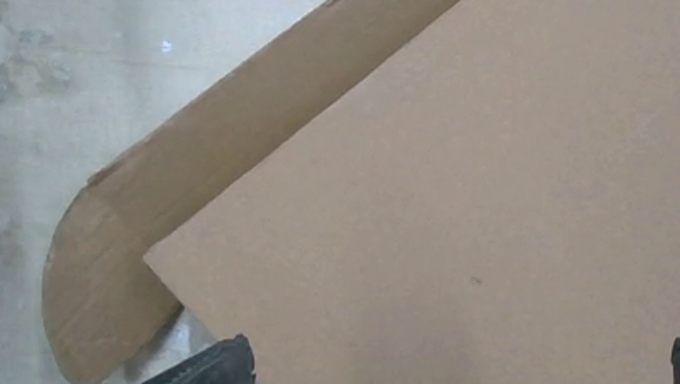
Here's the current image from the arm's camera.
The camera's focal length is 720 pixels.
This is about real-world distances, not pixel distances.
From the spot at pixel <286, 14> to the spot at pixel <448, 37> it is 0.10 m.
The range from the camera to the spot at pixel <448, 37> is 0.26 m.
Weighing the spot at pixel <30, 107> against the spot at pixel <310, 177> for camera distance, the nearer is the spot at pixel <310, 177>.
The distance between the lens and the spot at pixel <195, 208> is 0.28 m.
